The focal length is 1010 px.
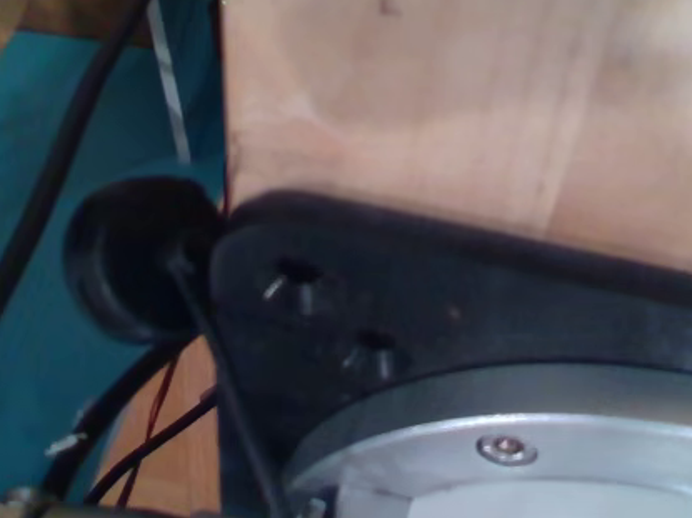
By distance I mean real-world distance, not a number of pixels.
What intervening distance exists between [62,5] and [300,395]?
1.253 metres

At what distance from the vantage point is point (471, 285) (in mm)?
137

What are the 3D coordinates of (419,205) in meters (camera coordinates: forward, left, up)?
(0.136, -0.010, 0.007)

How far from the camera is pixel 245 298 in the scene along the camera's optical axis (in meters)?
0.151

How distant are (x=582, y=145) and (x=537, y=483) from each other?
5.3 cm

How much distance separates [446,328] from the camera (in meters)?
0.145

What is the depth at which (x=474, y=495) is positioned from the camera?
0.150 metres

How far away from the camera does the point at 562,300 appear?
0.444ft

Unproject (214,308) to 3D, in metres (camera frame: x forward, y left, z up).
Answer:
(0.155, 0.020, -0.008)

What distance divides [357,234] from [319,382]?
3.7cm

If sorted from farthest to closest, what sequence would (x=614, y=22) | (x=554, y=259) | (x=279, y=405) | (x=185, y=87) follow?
(x=185, y=87)
(x=279, y=405)
(x=554, y=259)
(x=614, y=22)

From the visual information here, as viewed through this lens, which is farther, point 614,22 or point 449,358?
point 449,358

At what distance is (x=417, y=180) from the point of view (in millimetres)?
132

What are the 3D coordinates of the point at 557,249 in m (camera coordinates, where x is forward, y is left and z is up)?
(0.135, -0.028, 0.001)

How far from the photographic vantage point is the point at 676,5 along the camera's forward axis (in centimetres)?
10.5

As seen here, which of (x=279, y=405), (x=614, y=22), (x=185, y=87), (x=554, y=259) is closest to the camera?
(x=614, y=22)

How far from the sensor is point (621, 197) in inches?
4.98

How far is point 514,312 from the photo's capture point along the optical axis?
0.456 feet

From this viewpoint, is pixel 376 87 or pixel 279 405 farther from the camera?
pixel 279 405

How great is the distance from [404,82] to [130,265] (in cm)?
5.2

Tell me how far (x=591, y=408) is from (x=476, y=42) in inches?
2.13

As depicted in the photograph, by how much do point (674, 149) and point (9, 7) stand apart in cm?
134.8
